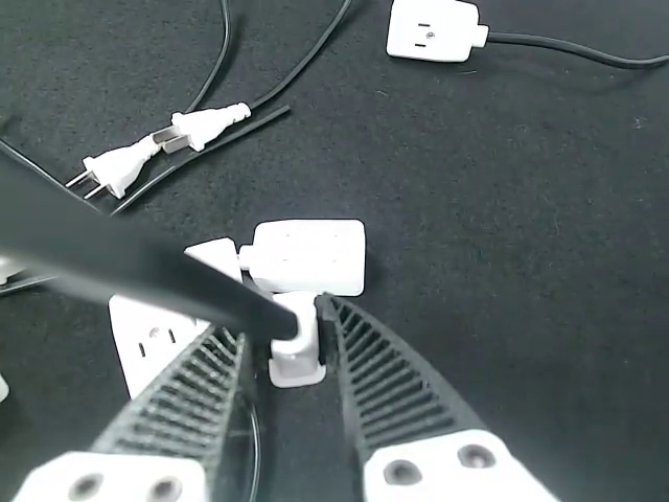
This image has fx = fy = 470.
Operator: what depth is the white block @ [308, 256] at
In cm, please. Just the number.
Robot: 19.9
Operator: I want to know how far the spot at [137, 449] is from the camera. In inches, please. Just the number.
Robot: 3.2
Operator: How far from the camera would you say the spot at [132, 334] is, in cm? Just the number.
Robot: 18.2
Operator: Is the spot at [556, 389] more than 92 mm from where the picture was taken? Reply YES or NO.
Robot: YES
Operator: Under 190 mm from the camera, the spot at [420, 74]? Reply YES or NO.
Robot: NO
